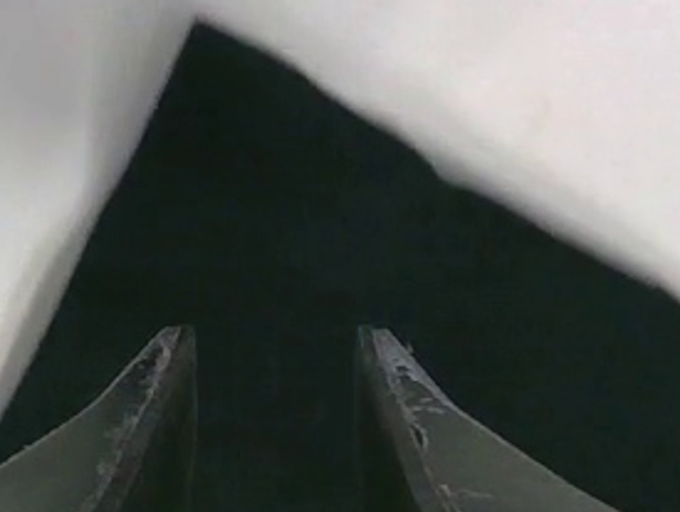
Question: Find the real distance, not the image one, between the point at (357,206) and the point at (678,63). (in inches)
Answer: about 2.6 in

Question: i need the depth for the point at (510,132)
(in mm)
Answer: about 187 mm

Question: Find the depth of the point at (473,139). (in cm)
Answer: about 18.6 cm

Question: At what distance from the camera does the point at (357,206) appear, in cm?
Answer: about 18.7 cm

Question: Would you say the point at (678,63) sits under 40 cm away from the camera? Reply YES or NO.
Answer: YES

